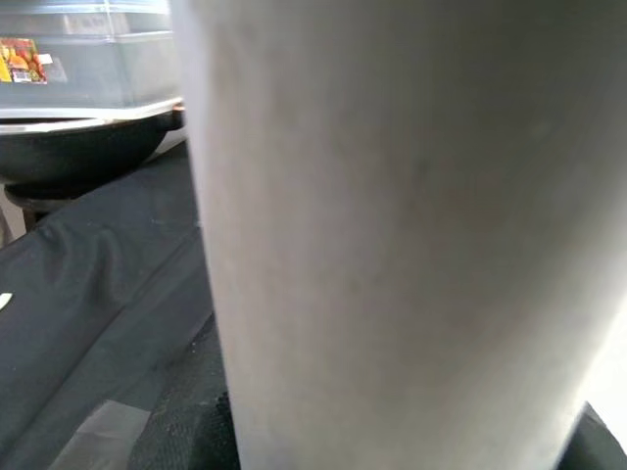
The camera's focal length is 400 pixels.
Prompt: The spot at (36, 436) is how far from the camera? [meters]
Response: 0.200 meters.

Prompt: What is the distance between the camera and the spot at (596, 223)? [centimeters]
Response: Its depth is about 4.5 centimeters.

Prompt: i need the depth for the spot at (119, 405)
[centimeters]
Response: 21.6 centimeters, roughly.

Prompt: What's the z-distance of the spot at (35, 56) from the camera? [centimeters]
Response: I'd estimate 49.0 centimeters.

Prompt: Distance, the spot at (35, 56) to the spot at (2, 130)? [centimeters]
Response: Approximately 10.8 centimeters.

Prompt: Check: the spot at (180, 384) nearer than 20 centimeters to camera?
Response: yep

